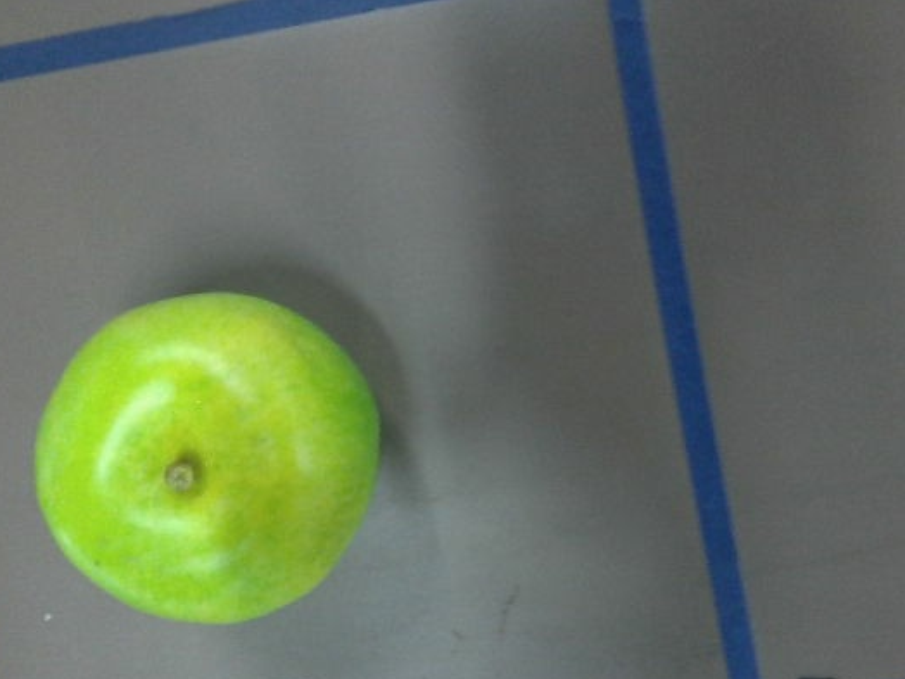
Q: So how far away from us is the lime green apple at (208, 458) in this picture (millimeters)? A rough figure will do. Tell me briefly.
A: Roughly 189 mm from the viewpoint.
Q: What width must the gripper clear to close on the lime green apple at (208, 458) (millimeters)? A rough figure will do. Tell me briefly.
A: 82 mm or so.
